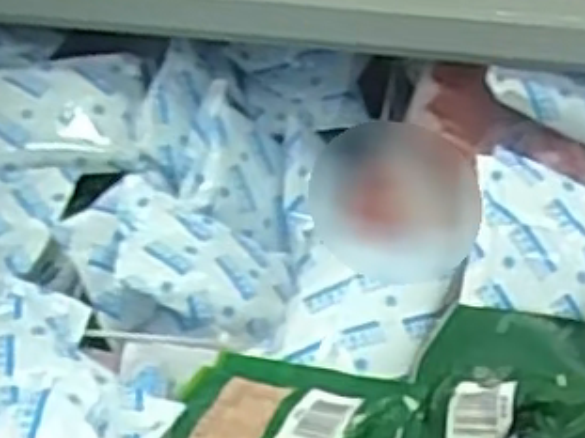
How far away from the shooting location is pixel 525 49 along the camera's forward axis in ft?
2.481

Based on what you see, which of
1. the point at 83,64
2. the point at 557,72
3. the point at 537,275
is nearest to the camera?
the point at 537,275

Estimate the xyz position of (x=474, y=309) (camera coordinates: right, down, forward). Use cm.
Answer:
(11.3, 5.6, 68.1)

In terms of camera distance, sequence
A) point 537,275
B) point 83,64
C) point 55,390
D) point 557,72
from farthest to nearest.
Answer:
1. point 83,64
2. point 557,72
3. point 537,275
4. point 55,390

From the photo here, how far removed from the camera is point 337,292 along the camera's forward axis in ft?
2.286

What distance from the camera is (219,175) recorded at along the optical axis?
2.660 feet

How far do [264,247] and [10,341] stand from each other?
0.220 m

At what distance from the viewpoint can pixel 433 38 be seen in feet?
2.491

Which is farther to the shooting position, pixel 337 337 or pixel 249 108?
pixel 249 108

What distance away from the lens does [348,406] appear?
620 millimetres

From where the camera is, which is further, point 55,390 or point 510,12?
point 510,12

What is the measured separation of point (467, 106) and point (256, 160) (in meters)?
0.162

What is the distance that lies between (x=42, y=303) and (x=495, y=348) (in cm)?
28.3

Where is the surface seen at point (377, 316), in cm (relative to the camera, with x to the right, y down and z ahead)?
(5.3, 6.1, 69.6)

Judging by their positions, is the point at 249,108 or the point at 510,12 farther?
the point at 249,108

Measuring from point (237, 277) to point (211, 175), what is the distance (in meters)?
0.081

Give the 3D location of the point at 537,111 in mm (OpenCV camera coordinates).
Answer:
(172, -75, 778)

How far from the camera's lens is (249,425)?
624 millimetres

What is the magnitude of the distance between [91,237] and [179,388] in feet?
0.435

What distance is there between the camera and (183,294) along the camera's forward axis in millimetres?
736

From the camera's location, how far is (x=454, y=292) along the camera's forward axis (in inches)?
27.71

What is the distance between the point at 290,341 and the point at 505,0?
0.915ft

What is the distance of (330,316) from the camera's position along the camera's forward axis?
69.1cm
